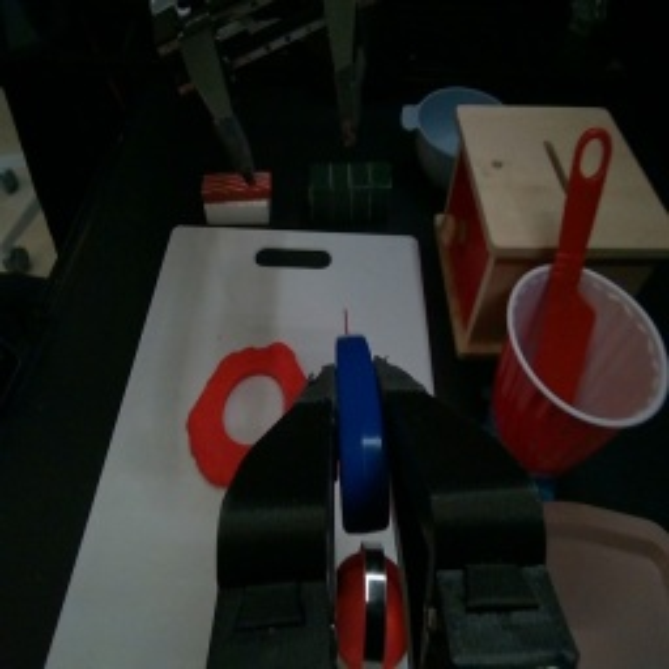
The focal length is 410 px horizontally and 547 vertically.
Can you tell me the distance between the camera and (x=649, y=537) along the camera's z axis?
0.30 m

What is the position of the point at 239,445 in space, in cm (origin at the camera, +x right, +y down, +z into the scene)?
(-7.8, 6.8, 32.9)

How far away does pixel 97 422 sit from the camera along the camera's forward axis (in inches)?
13.51

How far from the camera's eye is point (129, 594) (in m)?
0.28

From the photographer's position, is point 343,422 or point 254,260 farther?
point 254,260

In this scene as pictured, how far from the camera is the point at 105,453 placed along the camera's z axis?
33.0 cm

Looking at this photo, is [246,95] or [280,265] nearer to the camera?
[280,265]

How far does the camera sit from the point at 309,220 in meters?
0.47

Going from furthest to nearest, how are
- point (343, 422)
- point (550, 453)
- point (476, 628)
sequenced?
point (550, 453) → point (343, 422) → point (476, 628)

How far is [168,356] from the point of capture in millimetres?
376

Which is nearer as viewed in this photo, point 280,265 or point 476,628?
point 476,628

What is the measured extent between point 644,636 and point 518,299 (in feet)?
0.62

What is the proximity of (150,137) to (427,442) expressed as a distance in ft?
1.89

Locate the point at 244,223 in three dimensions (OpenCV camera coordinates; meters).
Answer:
(-0.105, -0.093, 0.465)

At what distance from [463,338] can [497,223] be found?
0.09m

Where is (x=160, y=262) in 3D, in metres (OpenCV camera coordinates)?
(-0.187, -0.056, 0.435)

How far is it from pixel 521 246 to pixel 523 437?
10.5 cm

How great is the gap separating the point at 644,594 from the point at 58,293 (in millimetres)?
538

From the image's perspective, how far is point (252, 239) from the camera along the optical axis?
1.480ft

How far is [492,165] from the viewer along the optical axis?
1.167 ft

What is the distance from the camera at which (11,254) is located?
127.6 centimetres

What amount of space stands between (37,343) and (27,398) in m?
0.05

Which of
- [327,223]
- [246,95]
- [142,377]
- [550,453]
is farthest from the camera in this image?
[246,95]
